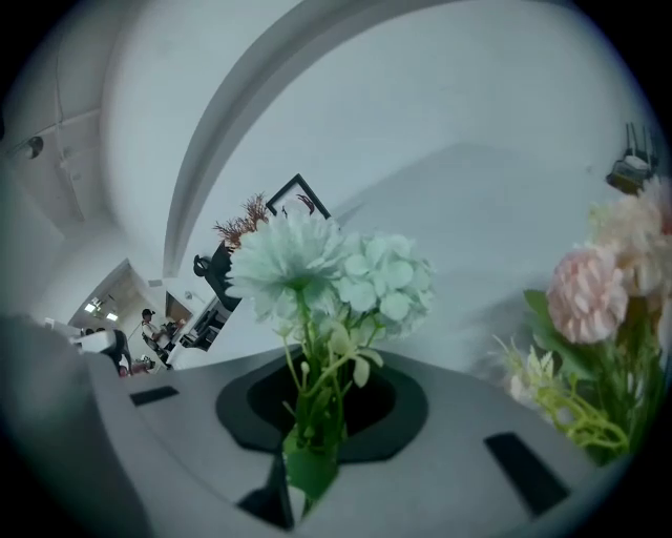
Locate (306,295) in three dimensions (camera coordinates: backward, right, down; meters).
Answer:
(-0.097, -0.015, 0.018)

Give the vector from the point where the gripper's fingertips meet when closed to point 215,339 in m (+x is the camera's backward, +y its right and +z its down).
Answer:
(-0.376, -0.413, 0.214)

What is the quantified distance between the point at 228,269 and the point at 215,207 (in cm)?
42.5

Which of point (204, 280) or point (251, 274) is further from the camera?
point (204, 280)

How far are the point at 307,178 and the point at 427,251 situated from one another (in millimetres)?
668

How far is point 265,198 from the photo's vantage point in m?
0.780

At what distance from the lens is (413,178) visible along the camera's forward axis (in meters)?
0.411

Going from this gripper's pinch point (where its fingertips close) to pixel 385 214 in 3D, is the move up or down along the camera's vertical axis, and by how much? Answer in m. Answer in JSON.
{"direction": "up", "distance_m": 0.175}

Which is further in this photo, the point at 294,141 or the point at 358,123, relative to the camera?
the point at 294,141

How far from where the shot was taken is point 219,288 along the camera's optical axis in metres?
1.237

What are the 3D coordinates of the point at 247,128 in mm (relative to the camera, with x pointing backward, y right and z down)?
(-557, -390, -656)

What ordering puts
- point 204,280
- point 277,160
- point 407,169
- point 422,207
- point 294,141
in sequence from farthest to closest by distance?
point 204,280
point 277,160
point 294,141
point 407,169
point 422,207

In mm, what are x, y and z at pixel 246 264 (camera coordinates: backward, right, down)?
(-89, -50, -2)

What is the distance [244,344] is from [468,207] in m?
0.523

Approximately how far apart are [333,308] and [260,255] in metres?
0.054

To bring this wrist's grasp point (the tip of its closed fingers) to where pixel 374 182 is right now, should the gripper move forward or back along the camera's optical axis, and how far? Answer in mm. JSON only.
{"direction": "forward", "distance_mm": 516}

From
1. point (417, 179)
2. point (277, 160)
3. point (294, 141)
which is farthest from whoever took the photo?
point (277, 160)

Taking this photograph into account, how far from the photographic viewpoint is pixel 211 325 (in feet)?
3.322

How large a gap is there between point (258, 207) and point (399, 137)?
0.593 metres

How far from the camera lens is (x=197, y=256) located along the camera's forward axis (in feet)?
3.885

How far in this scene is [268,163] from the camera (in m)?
0.657

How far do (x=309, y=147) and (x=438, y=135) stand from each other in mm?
529

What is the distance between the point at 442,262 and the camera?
157 millimetres

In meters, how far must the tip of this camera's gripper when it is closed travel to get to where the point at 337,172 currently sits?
0.703

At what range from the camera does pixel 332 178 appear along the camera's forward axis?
65.1 cm

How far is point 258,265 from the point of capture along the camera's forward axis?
89 mm
